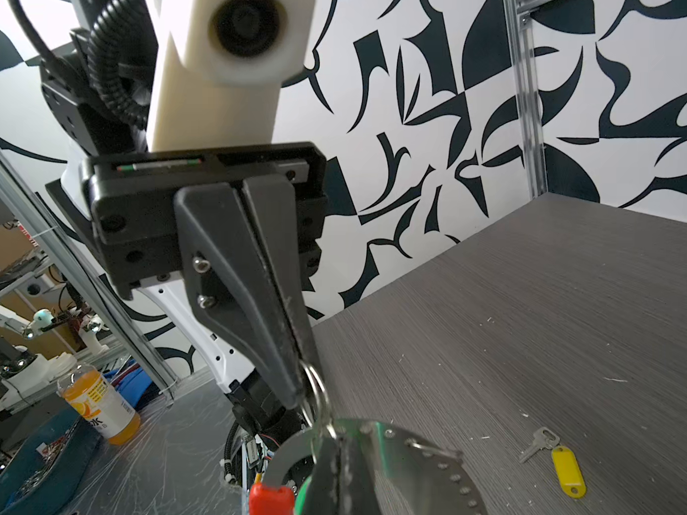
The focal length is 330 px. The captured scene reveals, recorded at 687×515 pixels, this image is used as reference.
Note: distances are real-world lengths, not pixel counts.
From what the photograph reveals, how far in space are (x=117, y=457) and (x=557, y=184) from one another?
3.739 feet

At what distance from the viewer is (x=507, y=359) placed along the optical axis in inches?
19.64

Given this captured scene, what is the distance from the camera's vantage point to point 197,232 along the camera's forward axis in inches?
4.74

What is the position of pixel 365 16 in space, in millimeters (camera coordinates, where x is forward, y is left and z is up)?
(667, -42, 446)

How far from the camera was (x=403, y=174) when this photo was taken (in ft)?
2.607

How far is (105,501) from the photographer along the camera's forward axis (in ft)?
1.836

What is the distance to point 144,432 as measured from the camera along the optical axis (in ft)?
2.201

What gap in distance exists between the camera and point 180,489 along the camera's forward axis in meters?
0.525

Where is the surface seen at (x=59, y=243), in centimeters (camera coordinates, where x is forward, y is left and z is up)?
(61.4, 52.6, 2.5)

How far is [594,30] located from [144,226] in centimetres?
83.2

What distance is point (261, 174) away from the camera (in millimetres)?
143

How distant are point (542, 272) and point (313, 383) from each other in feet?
2.103

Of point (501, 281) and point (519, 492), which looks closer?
point (519, 492)

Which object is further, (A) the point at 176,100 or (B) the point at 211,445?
(B) the point at 211,445

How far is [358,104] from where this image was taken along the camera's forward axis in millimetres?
715

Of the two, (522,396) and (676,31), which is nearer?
(522,396)

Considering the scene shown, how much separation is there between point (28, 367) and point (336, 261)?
1.010 meters

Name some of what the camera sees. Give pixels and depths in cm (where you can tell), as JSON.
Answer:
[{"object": "yellow-tagged key", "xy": [566, 469], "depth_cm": 35.6}, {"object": "small wire ring", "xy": [316, 389]}]
